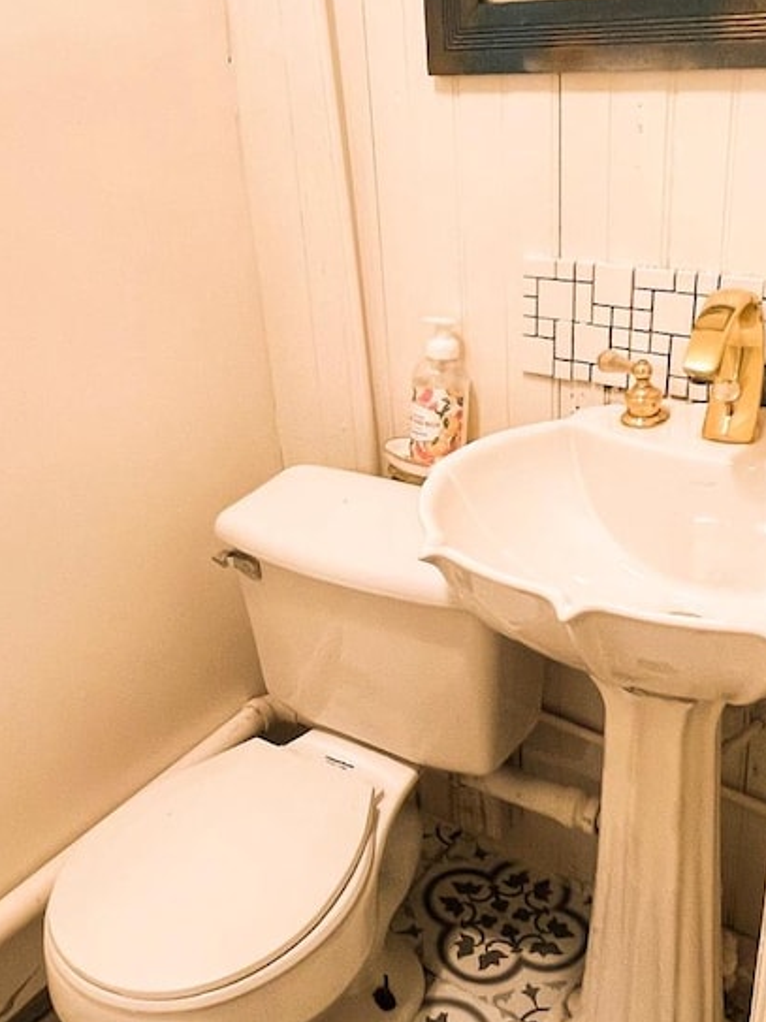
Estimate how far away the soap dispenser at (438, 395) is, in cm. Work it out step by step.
Edges: (434, 319), (427, 471)
Real size ~ 21.3 cm
Size in the image = sqrt((434 - 427)**2 + (471 - 319)**2) = 152 px
Focal length ~ 1050 px
Depth = focal length * real size / size in the image = 1050 * 21.3 / 152 = 147.1 cm
